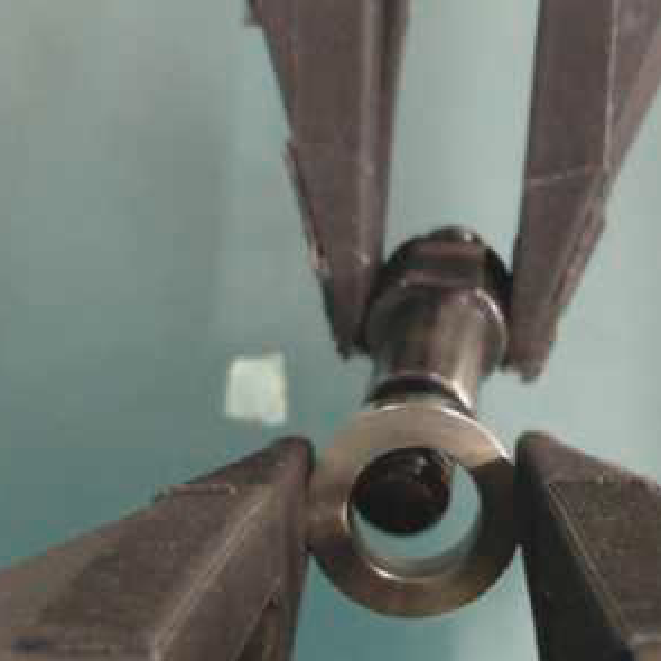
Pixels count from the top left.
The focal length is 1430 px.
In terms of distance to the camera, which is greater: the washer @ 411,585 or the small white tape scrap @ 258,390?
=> I think the small white tape scrap.
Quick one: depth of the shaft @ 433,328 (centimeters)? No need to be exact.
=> It's about 16 centimeters away.
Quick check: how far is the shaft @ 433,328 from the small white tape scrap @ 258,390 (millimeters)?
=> Somewhere around 115 millimeters.
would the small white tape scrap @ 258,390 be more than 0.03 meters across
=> nope
